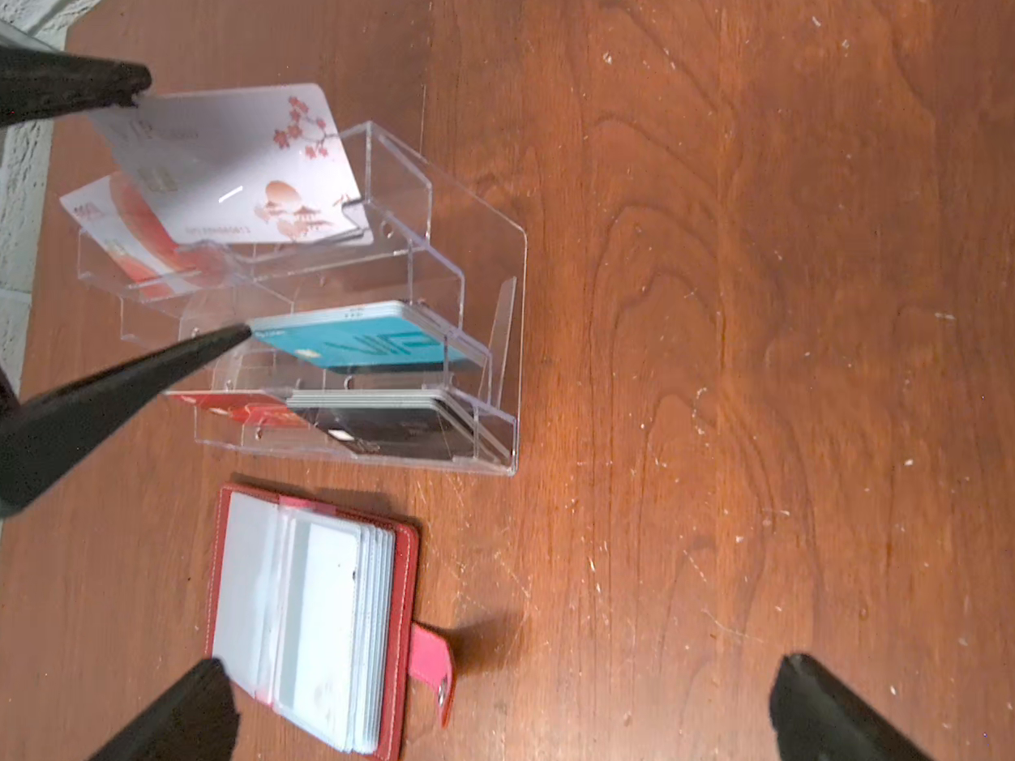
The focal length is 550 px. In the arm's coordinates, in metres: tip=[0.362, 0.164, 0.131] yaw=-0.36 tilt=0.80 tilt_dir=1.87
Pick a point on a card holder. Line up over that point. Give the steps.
Card holder: at (400, 575)
Going straight down, the gripper lands at: (679, 565)
Offset right in the picture ≈ -0.130 m
Offset up in the picture ≈ -0.015 m
Picture right, in the arm's axes = (cos(yaw), sin(yaw)) = (cos(-0.36), sin(-0.36)) = (0.936, -0.352)
Picture up, in the arm's axes = (-sin(yaw), cos(yaw)) = (0.352, 0.936)
Move = offset right × picture right + offset up × picture up = -0.130 × (0.936, -0.352) + (-0.015) × (0.352, 0.936) = (-0.127, 0.032) m
Goal = tip + move = (0.362, 0.164) + (-0.127, 0.032) = (0.235, 0.196) m
Length of the move = √((-0.127)² + 0.032²) = 0.131 m
Lined up before the move (within 0.02 m)? 0.131 ≥ 0.02, so no
